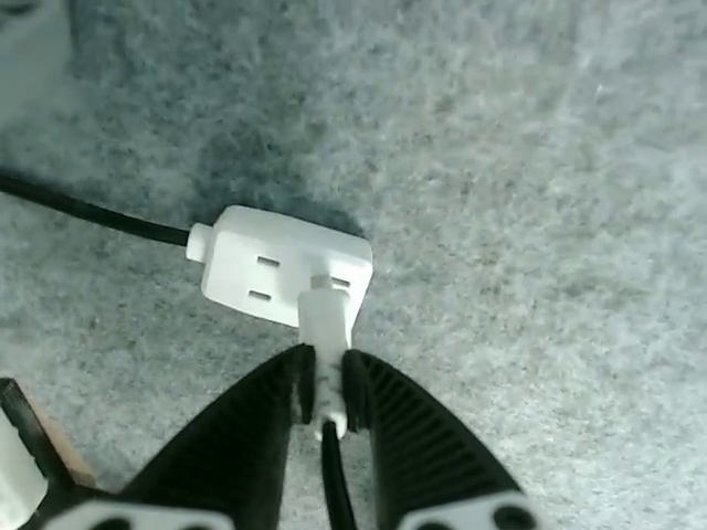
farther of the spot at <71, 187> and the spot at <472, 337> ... The spot at <472, 337>
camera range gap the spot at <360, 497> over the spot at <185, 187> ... 7.4 centimeters
